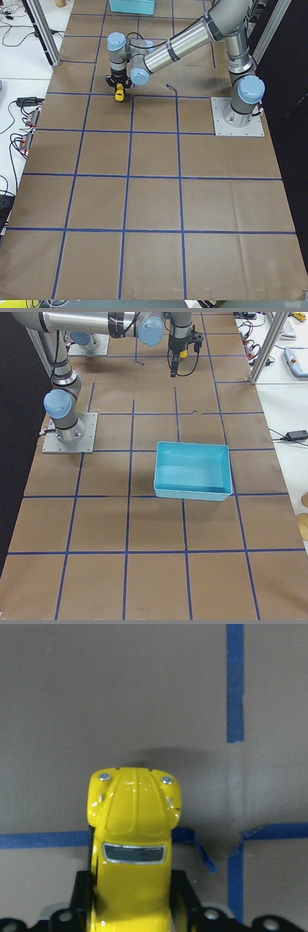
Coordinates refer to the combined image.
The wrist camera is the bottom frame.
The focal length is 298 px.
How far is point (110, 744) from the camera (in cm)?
18.7
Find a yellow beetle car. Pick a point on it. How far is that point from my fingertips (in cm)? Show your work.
Where the fingertips would meet: at (132, 885), depth ≈ 16.0 cm
Yellow beetle car: at (131, 848), depth ≈ 13.8 cm
Ahead = object depth - fingertip depth = 13.8 - 16.0 = -2.2 cm
Right of the fingertips ≈ -0.2 cm
Down from the fingertips ≈ -2.6 cm
Distance = sqrt(ahead^2 + right^2 + down^2) = sqrt((-2.2)^2 + (-0.2)^2 + (-2.6)^2) = 3.4 cm
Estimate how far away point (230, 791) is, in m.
0.19
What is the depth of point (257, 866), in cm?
19.2
